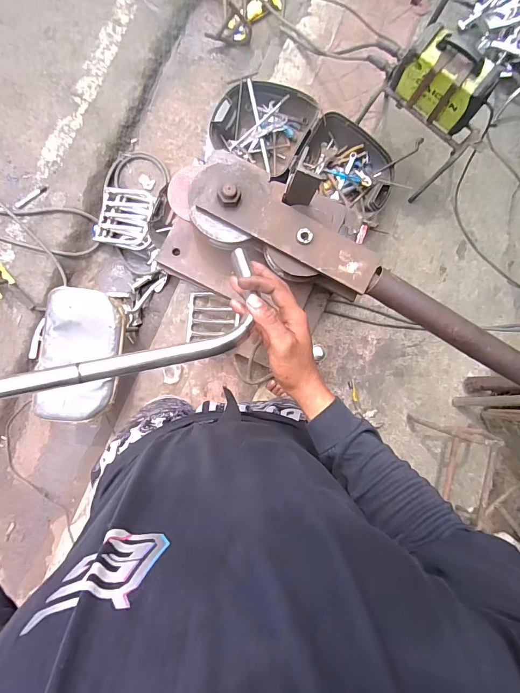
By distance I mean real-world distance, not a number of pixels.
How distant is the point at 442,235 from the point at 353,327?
561 mm

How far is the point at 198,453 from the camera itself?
35.3cm

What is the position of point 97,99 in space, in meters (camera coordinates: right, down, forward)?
(-0.707, -1.075, 1.610)

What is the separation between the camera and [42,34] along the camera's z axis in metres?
1.596

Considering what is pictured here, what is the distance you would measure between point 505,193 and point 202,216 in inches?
65.77

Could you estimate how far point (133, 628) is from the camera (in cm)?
17.8

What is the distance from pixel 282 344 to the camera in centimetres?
39.7

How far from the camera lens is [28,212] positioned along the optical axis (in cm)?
154.9

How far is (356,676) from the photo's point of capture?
157 millimetres

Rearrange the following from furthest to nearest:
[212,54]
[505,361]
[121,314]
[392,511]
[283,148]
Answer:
[212,54] → [283,148] → [121,314] → [505,361] → [392,511]

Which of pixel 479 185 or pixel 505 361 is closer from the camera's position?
pixel 505 361

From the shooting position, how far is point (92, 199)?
62.96 inches

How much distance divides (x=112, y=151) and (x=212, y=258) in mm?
1343

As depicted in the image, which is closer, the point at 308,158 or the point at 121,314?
the point at 121,314

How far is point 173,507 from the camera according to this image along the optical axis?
0.268m

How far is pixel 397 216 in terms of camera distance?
5.236ft

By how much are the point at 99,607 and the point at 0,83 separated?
210.7 cm

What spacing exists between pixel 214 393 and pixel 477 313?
1.175 metres

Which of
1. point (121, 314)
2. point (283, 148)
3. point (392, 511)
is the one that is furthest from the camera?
point (283, 148)

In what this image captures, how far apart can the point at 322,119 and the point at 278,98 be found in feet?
0.635

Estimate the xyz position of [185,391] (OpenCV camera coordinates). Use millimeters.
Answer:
(-299, 184, 1494)

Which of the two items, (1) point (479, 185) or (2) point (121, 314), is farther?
(1) point (479, 185)

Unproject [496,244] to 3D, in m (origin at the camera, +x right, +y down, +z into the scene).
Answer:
(1.040, -0.452, 1.627)
